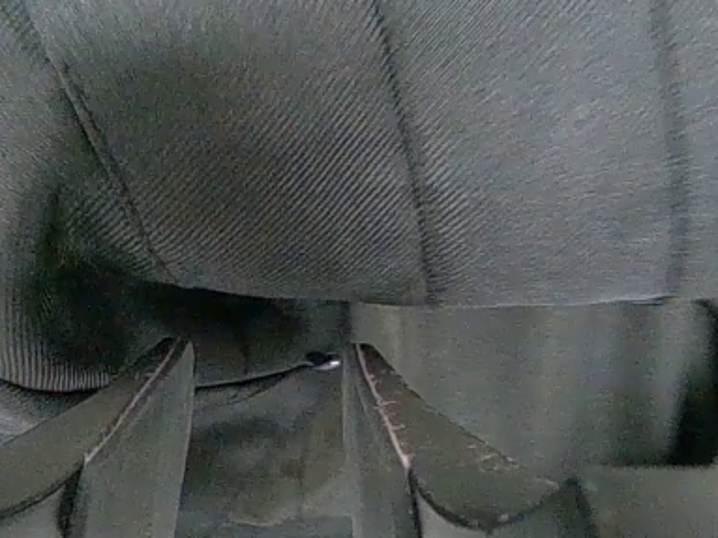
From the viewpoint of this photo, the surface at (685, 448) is 9 inches away.
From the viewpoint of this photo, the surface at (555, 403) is 9 inches away.
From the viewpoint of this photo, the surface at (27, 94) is 4 inches away.
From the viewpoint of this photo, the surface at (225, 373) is 7 inches away.
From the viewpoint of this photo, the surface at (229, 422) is 8 inches away.
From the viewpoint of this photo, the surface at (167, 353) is 5 inches away.
